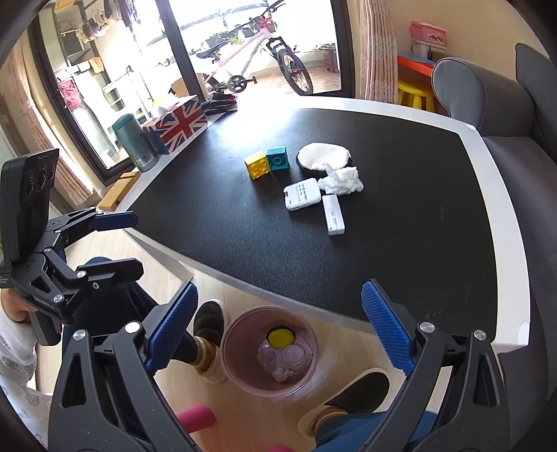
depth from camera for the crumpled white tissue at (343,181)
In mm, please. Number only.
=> 258
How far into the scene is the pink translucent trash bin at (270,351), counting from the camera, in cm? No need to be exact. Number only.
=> 55
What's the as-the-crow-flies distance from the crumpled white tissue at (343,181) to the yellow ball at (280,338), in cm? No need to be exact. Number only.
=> 48
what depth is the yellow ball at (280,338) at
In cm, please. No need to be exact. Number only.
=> 55
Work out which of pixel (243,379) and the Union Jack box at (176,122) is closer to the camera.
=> pixel (243,379)
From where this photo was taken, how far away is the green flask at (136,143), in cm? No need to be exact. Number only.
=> 41
